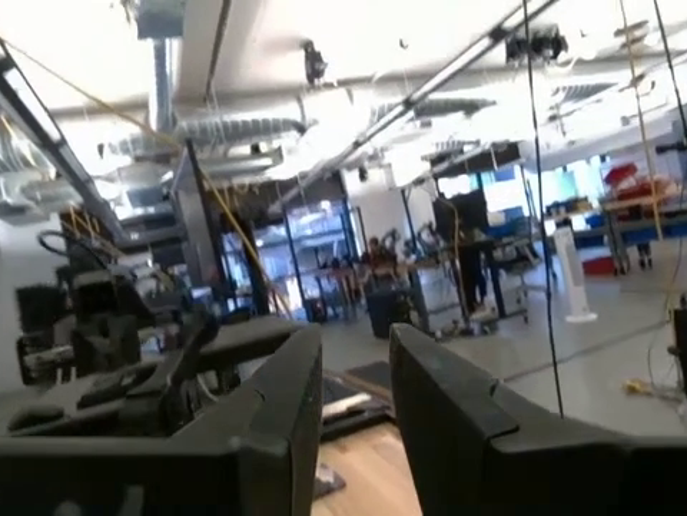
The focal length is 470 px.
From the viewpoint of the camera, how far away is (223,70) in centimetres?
371.6

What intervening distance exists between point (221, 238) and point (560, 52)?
420.7 centimetres

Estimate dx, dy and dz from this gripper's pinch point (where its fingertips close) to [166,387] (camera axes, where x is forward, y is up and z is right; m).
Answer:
(0.582, -0.180, -0.276)

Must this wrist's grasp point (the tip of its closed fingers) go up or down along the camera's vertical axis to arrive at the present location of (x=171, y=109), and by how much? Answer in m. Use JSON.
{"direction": "up", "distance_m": 1.238}

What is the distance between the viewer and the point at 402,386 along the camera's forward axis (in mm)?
102

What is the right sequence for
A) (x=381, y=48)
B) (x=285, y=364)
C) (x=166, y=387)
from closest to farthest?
(x=285, y=364) < (x=166, y=387) < (x=381, y=48)

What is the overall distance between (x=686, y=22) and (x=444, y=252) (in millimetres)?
3048

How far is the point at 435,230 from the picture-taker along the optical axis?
445.0 centimetres

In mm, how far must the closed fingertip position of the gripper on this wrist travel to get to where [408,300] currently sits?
4470

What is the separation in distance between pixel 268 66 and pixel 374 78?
1.080 metres

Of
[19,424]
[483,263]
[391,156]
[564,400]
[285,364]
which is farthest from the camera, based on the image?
[391,156]

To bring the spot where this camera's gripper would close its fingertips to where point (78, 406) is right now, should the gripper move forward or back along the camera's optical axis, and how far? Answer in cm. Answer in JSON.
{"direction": "forward", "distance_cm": 94.9}

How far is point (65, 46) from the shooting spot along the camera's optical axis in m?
3.007

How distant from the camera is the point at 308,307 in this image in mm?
5186

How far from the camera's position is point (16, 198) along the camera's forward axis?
13.620 feet

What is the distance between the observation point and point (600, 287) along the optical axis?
16.982 feet

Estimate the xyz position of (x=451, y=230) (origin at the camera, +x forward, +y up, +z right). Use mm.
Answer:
(4295, 255, 980)

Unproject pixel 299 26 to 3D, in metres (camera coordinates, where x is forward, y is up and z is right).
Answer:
(3.403, 1.711, -0.327)

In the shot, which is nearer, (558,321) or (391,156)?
(558,321)

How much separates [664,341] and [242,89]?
3777 millimetres

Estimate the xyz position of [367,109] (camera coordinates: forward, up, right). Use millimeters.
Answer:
(4458, 1421, 219)

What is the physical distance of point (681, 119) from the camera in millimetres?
2368

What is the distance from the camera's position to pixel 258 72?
3857 mm

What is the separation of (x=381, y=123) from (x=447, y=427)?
4710 millimetres

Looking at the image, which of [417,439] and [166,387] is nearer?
[417,439]

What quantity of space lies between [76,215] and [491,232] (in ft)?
13.922
